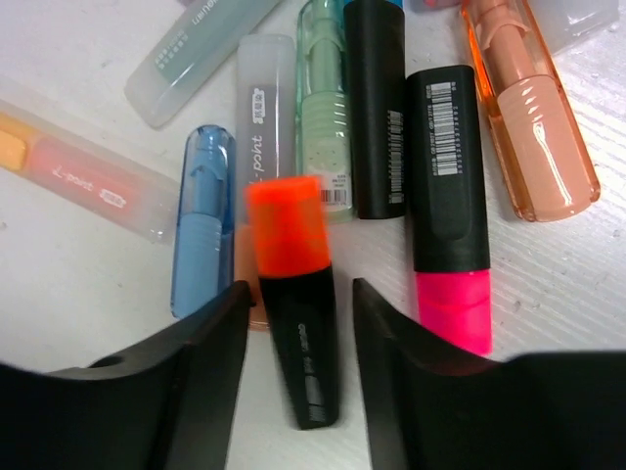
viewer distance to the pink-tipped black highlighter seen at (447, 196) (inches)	5.3
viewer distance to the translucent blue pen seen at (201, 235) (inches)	6.3
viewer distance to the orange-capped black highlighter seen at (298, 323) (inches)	5.3
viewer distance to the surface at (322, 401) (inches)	5.7
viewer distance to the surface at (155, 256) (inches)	7.0
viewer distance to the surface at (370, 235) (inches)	6.2
